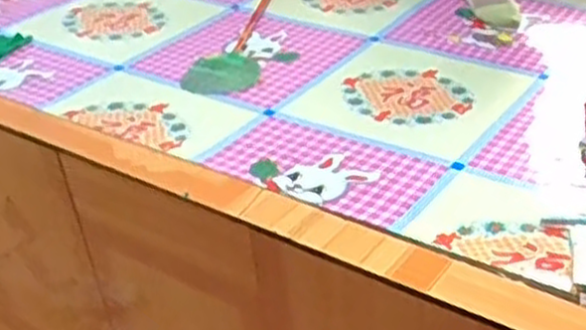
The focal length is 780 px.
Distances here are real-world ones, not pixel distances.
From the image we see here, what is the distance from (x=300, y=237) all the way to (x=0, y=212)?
80.3cm

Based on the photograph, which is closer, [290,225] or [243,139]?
[290,225]

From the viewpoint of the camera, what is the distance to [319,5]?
1795 mm

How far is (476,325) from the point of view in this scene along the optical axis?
90.8 centimetres

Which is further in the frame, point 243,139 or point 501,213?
point 243,139

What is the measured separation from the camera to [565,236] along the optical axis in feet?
3.318

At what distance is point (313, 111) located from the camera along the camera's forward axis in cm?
135.9

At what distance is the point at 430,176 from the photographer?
1156 mm

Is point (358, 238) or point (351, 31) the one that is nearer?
point (358, 238)

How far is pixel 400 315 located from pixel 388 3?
3.178ft

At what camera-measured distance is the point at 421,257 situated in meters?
0.991

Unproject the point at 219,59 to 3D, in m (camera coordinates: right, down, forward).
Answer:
(-0.143, -0.207, 1.572)

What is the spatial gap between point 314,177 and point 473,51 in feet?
1.787

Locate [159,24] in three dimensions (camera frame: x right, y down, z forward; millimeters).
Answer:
(-286, -304, 1754)

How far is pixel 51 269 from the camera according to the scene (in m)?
1.722

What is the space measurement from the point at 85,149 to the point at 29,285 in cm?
63.2

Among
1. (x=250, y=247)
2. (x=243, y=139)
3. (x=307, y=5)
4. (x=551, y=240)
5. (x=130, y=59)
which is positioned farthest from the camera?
(x=307, y=5)

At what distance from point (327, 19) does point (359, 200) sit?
691mm

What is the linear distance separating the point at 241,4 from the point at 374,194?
812mm

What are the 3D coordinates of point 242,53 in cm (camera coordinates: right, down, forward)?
(-9.9, -22.4, 160.5)

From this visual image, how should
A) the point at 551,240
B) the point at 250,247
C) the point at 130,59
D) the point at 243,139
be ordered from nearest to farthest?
the point at 551,240
the point at 250,247
the point at 243,139
the point at 130,59

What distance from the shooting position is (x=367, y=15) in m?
1.710

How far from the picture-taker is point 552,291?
0.926m
